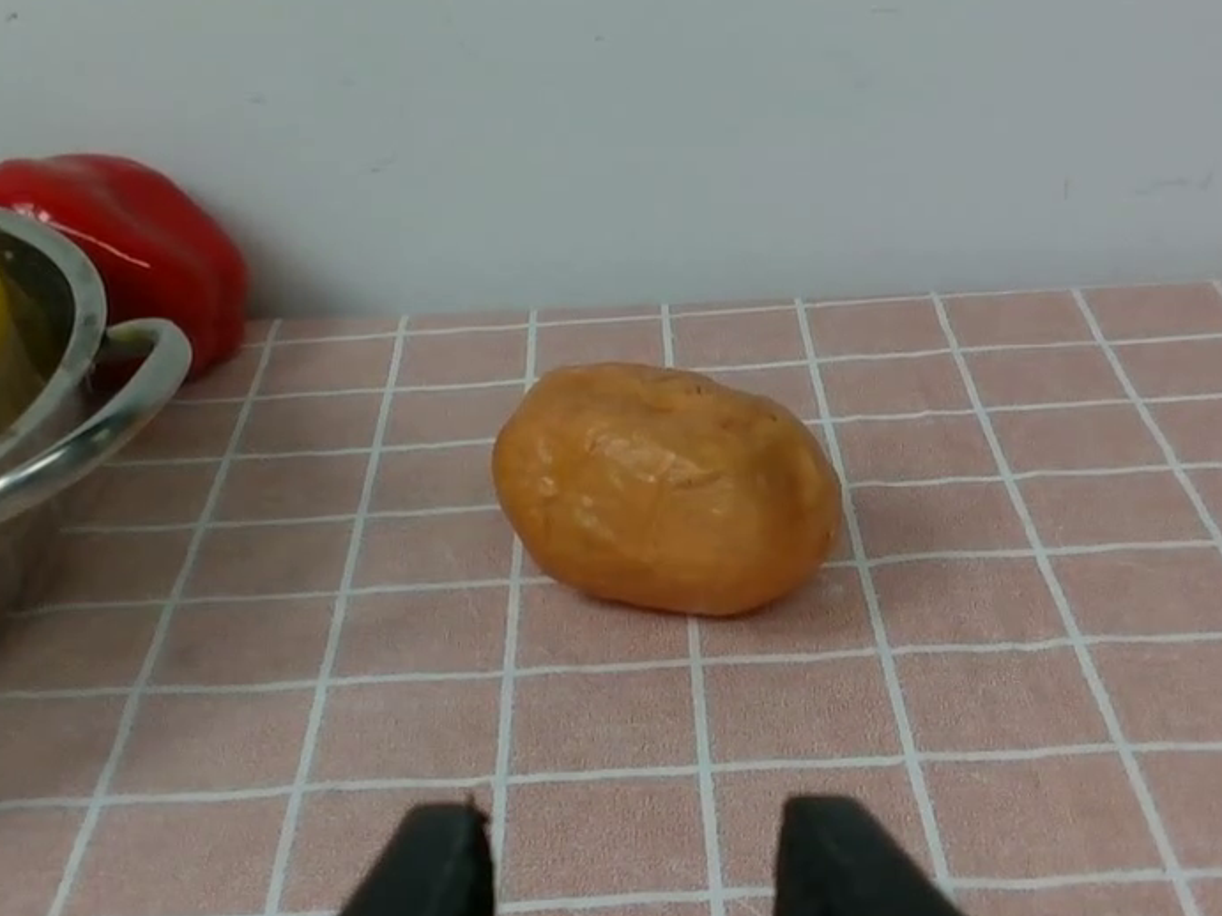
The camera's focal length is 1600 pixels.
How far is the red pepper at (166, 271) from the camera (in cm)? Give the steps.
True size ~ 8.7 cm
Endpoints: (37, 159), (243, 337)
Size in the image = sqrt((243 - 37)**2 + (337 - 159)**2) = 272 px
Distance from the camera = focal length * true size / size in the image = 1600 * 8.7 / 272 = 51.2 cm
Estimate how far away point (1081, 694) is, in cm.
37.7
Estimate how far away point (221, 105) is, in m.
0.548
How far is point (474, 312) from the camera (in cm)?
58.4
